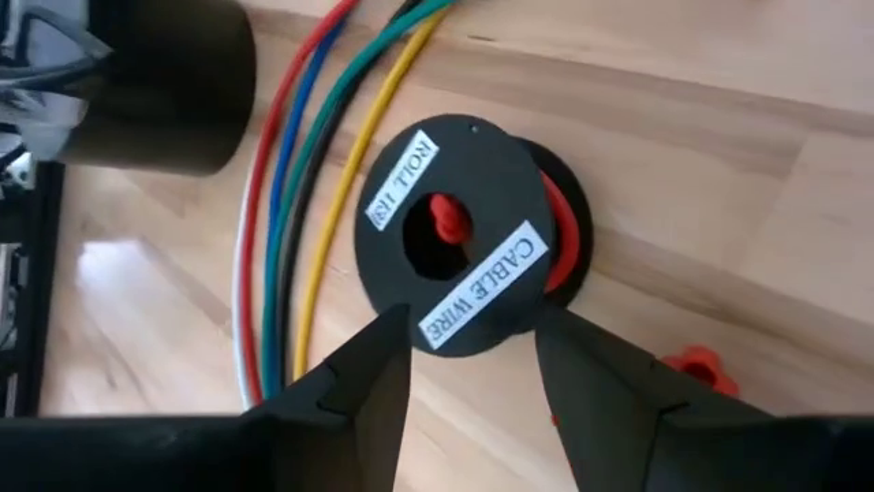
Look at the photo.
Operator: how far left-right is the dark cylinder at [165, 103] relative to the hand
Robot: Approximately 13.0 cm left.
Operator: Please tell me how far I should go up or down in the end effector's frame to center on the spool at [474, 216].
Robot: It's 2.1 cm up.
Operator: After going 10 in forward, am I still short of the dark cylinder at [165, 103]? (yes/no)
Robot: no
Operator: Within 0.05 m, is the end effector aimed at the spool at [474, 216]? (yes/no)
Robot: yes
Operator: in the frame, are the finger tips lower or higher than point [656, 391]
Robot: The finger tips are higher in the frame.
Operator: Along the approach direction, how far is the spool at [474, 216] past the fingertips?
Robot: Estimated 1.5 cm.
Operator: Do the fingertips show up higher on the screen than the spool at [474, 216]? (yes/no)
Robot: No.
